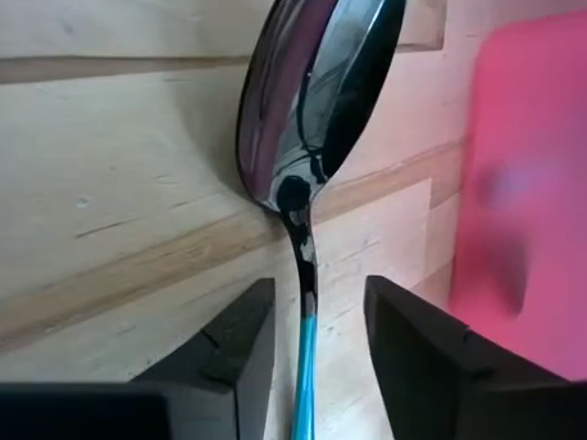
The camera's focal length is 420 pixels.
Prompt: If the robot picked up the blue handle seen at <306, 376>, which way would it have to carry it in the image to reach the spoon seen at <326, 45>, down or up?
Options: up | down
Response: up

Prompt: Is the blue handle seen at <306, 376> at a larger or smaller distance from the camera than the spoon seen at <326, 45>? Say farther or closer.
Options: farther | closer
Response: farther

